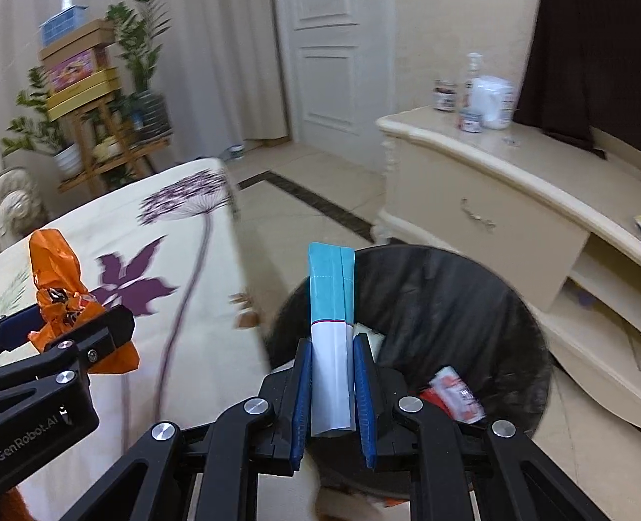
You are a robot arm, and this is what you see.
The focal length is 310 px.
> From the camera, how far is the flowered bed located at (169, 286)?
226 millimetres
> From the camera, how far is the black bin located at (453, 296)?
322 millimetres
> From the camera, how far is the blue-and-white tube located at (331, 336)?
118 millimetres
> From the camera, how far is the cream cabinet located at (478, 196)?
706 millimetres
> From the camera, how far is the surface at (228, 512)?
42 millimetres
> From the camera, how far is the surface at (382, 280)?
357 millimetres
